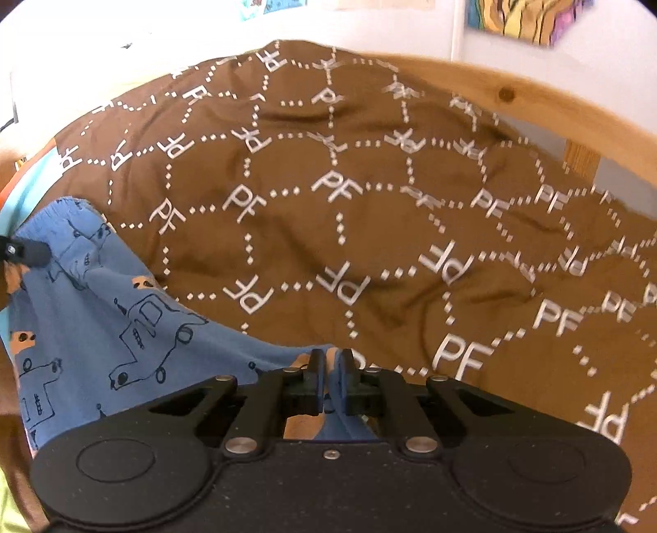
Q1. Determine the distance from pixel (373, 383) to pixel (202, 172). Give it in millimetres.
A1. 228

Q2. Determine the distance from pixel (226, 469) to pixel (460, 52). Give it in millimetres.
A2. 506

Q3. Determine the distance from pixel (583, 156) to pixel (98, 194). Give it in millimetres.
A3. 521

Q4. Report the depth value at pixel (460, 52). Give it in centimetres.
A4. 33.9

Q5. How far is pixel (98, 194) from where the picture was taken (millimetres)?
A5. 230

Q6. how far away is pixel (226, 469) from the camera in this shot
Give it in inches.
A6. 1.8

